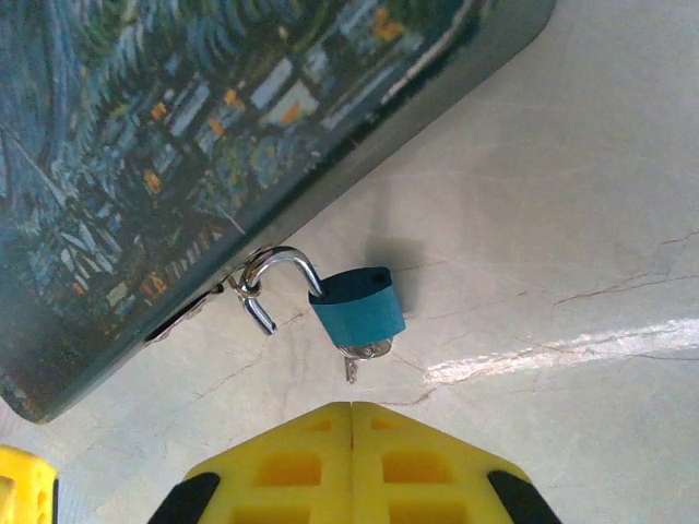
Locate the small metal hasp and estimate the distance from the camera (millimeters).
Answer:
(246, 289), 138 millimeters

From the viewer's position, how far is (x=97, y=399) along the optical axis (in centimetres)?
28.7

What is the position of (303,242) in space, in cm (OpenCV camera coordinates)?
(-1.4, -0.7, 14.8)

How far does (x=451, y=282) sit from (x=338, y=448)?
71 millimetres

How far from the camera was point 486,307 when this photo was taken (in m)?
0.126

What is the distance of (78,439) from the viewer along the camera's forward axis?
33.9 cm

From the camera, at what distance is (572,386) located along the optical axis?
0.405ft

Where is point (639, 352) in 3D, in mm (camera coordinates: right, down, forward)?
(77, 23, 111)

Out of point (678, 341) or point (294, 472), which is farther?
point (678, 341)

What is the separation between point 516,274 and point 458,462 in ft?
0.217

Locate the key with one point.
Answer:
[353, 365]

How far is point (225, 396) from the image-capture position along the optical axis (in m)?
0.211

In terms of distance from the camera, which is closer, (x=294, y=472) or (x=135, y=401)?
(x=294, y=472)

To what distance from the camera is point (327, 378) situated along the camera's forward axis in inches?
6.73

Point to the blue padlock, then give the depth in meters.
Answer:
(359,306), 0.122 meters

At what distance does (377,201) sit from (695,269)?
0.080 metres

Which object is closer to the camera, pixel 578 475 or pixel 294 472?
pixel 294 472

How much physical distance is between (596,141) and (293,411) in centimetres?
15.5

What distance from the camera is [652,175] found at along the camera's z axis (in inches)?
3.70

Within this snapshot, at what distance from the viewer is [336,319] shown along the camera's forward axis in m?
0.126
